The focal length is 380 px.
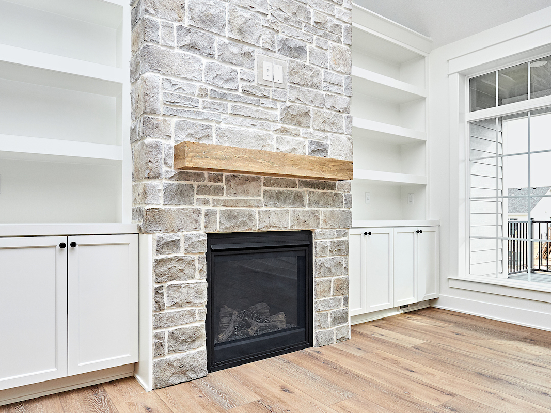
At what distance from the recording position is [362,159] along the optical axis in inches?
154

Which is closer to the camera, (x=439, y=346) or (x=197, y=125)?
(x=197, y=125)

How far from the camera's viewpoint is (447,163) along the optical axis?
387 cm

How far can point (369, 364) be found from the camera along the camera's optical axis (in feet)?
7.82

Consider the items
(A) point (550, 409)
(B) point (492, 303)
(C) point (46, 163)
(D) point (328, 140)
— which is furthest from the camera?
(B) point (492, 303)

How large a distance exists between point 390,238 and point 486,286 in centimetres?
104

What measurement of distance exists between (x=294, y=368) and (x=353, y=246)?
3.84ft

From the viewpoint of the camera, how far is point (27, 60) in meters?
2.01

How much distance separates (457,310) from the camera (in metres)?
3.76

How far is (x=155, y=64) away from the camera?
6.78ft

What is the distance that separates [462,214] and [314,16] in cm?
241

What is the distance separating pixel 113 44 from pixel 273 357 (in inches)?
93.0

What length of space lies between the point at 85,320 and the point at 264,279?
108 cm

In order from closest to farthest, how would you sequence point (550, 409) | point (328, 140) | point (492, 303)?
point (550, 409)
point (328, 140)
point (492, 303)

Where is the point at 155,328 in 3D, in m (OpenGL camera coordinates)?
(-0.64, -0.65, -2.04)

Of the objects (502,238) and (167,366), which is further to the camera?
(502,238)

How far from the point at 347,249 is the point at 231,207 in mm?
1053

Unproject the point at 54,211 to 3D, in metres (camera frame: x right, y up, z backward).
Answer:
(-1.38, -0.03, -2.37)

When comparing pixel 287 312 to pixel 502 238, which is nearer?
pixel 287 312

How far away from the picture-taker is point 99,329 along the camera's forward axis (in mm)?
2059

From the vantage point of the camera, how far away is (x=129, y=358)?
214cm

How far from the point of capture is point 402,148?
4.26m

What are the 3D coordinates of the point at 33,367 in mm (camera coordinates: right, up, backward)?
(-1203, -799, -1886)
